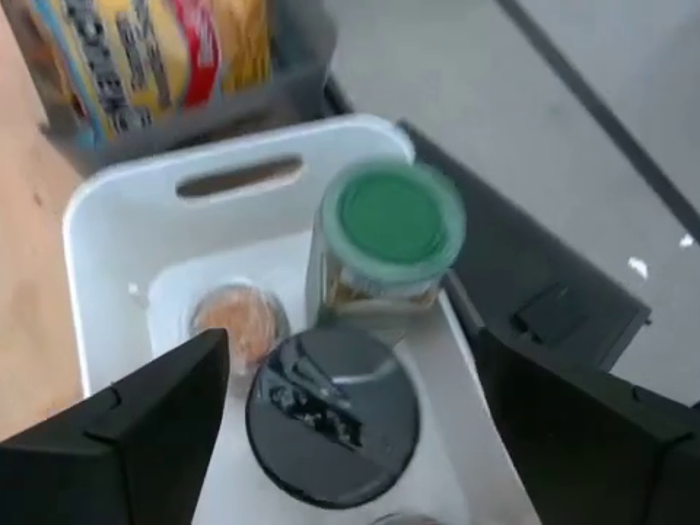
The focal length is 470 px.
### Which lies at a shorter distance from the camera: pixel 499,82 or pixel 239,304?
pixel 239,304

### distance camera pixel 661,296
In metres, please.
1.282

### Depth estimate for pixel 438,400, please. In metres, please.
0.218

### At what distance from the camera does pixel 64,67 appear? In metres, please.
0.211

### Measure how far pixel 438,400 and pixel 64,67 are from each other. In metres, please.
0.233

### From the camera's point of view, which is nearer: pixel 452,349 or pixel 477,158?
pixel 452,349

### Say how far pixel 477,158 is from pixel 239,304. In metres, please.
1.314

